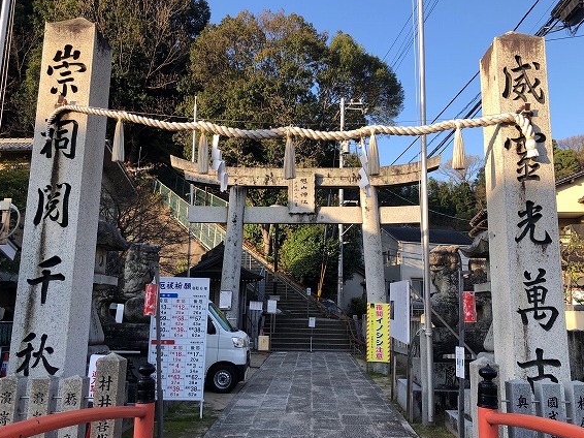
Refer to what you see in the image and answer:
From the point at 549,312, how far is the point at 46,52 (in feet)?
21.9

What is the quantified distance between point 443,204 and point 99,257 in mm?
39667

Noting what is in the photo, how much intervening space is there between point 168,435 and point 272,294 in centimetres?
1948

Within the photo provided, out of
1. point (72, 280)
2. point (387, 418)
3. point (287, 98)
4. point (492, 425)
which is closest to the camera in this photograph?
point (492, 425)

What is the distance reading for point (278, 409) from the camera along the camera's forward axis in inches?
343

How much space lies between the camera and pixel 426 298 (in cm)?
811

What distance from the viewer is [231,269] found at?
17908 millimetres

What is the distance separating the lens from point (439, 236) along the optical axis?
35694 millimetres

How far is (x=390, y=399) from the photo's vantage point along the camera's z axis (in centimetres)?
983

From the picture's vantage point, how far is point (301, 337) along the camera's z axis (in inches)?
865

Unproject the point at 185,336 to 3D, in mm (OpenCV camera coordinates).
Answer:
(-1738, 1908, 7864)

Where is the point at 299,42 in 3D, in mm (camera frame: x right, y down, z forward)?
(445, -9975, 27201)

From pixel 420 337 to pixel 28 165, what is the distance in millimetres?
14383

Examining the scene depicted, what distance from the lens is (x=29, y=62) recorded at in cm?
2643

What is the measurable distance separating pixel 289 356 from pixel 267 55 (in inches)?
681

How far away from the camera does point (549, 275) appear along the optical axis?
524 cm

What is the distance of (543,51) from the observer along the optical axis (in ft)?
18.9

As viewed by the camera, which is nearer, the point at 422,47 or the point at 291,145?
the point at 291,145

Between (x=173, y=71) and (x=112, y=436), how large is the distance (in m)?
29.6

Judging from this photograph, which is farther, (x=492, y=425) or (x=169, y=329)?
(x=169, y=329)

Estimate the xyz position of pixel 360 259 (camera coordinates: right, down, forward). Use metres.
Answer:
(4.58, 2.71, 31.84)

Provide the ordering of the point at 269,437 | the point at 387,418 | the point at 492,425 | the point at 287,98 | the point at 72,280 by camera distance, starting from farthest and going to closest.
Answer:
1. the point at 287,98
2. the point at 387,418
3. the point at 269,437
4. the point at 72,280
5. the point at 492,425
